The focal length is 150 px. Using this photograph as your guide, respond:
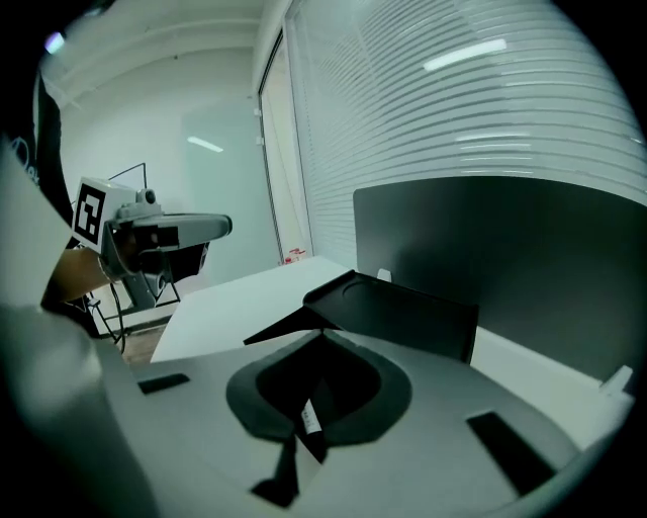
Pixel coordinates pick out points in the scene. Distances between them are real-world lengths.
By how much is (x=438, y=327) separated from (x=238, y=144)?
189.7cm

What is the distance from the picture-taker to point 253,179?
137.4 centimetres

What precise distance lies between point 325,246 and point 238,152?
1.440 meters

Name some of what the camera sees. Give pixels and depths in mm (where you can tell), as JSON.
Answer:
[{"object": "box", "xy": [404, 304], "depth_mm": 213}, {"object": "pen", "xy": [308, 415]}]

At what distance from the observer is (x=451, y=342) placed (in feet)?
0.422

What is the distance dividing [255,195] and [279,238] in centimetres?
51.4

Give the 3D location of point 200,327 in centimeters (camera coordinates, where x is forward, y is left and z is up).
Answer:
(29.7, 30.1, -17.6)

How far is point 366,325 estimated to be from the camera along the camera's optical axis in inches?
7.50

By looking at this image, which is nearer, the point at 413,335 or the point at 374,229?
the point at 413,335

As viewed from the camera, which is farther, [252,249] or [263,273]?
[252,249]

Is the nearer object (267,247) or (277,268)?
(277,268)

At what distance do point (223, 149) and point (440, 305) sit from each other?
6.294 feet

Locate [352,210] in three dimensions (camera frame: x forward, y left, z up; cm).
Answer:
(45.3, -9.1, 13.9)

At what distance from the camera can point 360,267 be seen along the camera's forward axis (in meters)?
0.440

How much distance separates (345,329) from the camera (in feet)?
0.622

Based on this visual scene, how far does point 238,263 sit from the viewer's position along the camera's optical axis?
5.139 ft

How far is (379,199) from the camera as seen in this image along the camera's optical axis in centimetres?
31.4

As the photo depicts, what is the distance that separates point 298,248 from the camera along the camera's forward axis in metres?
1.813
